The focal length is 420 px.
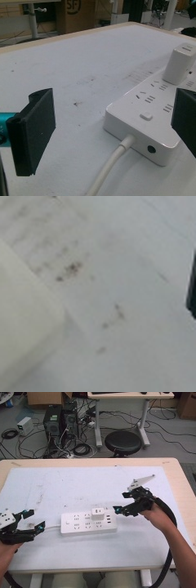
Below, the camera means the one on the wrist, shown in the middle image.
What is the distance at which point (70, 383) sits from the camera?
7.81 inches

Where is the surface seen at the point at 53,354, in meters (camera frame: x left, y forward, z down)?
(0.022, 0.203, 0.028)

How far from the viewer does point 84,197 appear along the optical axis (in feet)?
0.80

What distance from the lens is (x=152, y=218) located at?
242 mm

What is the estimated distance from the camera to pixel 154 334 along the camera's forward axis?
0.21 meters

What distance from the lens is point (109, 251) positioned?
0.756 feet

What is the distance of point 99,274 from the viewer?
0.22m

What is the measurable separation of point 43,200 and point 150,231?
0.201 feet

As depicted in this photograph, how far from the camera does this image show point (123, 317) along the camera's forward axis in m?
0.22

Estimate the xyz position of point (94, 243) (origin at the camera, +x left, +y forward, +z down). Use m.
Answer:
(0.003, 0.231, -0.027)

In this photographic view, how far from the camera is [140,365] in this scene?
207mm

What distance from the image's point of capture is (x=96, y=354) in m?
0.21

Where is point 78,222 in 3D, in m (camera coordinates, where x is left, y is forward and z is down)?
(0.011, 0.235, -0.040)
